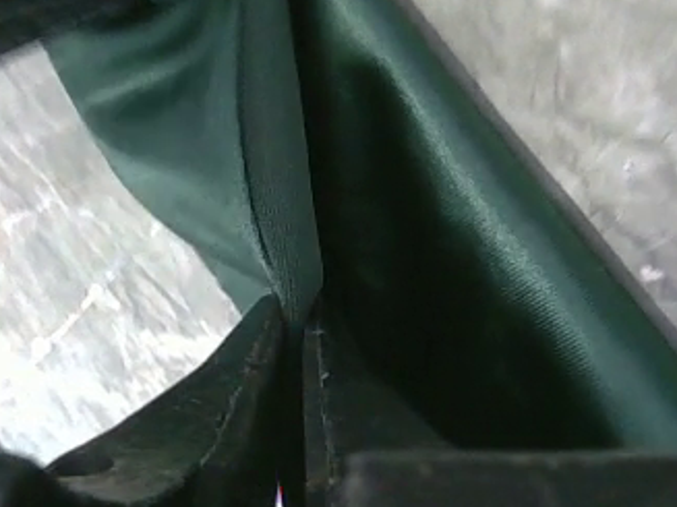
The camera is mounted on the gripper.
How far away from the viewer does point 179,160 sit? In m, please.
0.183 m
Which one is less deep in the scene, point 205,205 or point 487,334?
Point 487,334
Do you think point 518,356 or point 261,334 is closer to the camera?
Point 261,334
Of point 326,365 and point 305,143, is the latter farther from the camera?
Yes
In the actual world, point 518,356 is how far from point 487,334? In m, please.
0.007 m
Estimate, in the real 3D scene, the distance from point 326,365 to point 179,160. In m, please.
0.090 m
